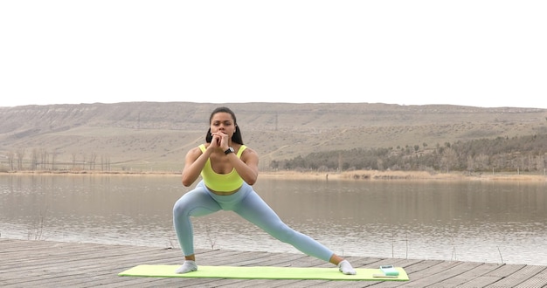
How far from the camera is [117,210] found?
1134 inches

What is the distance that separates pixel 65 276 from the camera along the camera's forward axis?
20.6 ft

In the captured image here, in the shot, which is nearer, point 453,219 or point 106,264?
point 106,264

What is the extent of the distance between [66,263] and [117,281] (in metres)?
1.25

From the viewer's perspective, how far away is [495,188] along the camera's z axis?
54781 mm

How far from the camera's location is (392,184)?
6203 centimetres

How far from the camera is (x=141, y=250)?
325 inches

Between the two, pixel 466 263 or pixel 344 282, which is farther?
pixel 466 263

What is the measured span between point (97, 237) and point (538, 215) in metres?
19.1

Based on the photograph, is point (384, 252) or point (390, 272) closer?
point (390, 272)

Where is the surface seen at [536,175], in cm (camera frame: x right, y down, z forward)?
(2653, 321, 7162)

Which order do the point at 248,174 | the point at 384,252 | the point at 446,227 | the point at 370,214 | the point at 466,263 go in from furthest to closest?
1. the point at 370,214
2. the point at 446,227
3. the point at 384,252
4. the point at 466,263
5. the point at 248,174

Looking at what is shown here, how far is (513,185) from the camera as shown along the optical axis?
61.2 meters

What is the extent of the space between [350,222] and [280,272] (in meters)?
18.8

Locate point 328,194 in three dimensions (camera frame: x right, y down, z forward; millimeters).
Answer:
(3413, 3091, 43750)

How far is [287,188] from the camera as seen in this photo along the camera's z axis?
5097 centimetres

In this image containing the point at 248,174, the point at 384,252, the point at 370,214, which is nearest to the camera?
the point at 248,174

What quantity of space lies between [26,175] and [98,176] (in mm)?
7530

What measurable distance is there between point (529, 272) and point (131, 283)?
359cm

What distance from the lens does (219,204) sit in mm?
6473

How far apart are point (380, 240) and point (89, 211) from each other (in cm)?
1344

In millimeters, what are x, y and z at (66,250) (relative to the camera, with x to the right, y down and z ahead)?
(-2358, 1222, 8117)

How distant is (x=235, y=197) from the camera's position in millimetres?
6336
